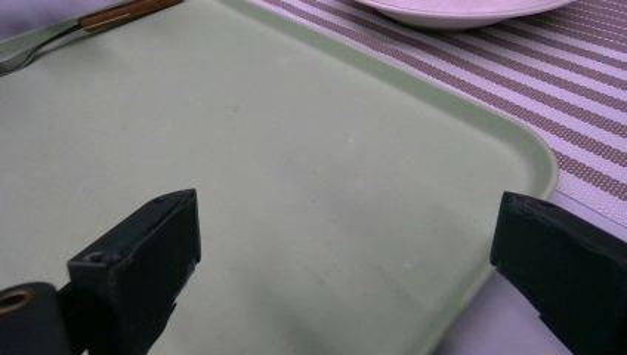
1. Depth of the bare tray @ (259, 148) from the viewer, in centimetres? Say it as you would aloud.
Eighteen centimetres.
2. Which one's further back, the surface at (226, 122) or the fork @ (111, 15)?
The fork @ (111, 15).
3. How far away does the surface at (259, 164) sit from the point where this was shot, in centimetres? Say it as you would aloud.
Eighteen centimetres.
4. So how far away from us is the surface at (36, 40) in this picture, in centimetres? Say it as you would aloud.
Twenty-eight centimetres.
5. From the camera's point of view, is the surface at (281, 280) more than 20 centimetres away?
No.
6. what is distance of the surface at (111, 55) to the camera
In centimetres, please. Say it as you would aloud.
Twenty-seven centimetres.
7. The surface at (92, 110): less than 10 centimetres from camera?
No.
